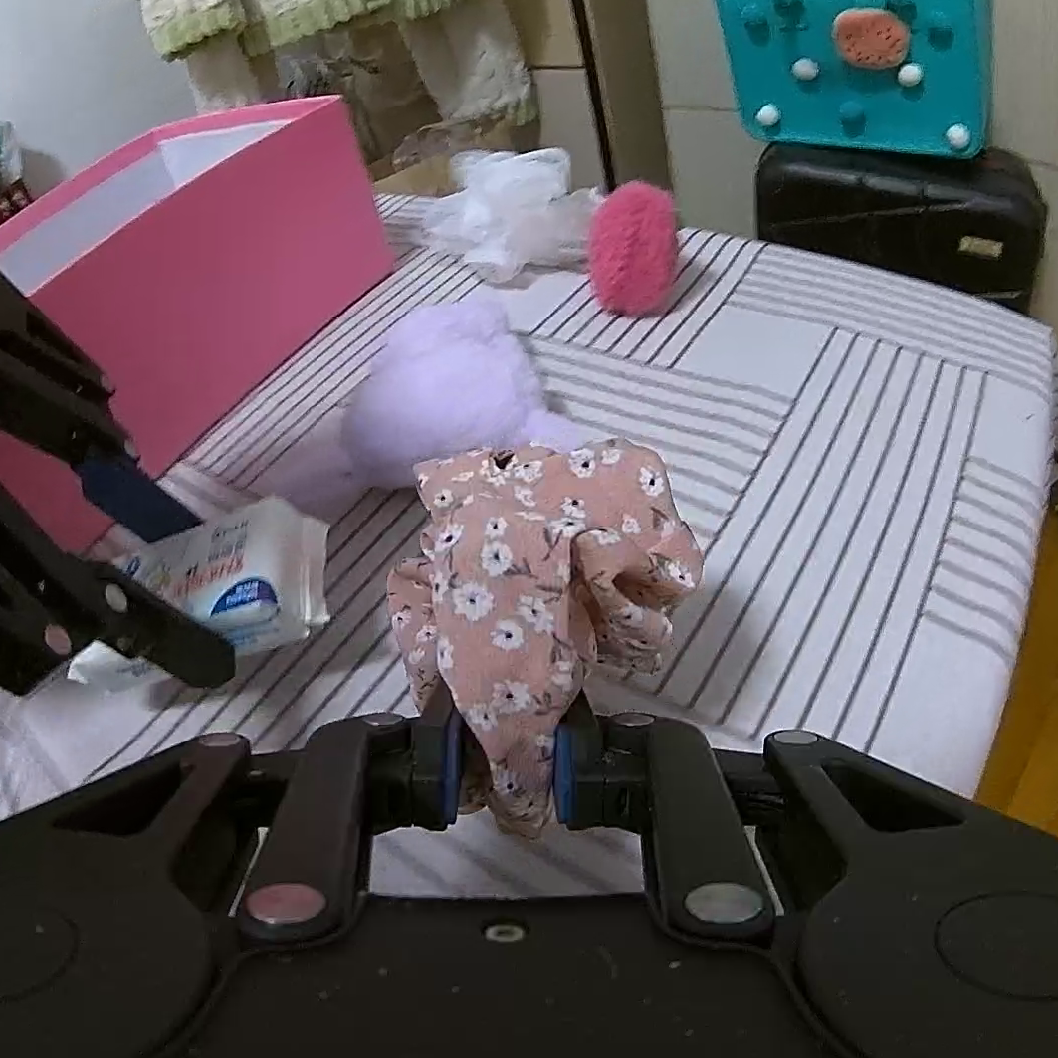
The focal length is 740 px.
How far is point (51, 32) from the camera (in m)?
1.037
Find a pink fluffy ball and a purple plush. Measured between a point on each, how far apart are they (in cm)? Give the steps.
Pink fluffy ball: at (632, 244), depth: about 30.3 cm
Purple plush: at (455, 382), depth: about 26.5 cm
Offset in the image plane: about 10.1 cm
Depth offset = 30.3 - 26.5 = 3.8 cm
Straight-line distance = sqrt(offset in the image plane^2 + depth offset^2) = sqrt(10.1^2 + 3.8^2) = 10.8 cm
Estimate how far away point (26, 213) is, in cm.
37.9
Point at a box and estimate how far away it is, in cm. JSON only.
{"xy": [212, 244], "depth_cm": 30.5}
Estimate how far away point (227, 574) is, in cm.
20.0
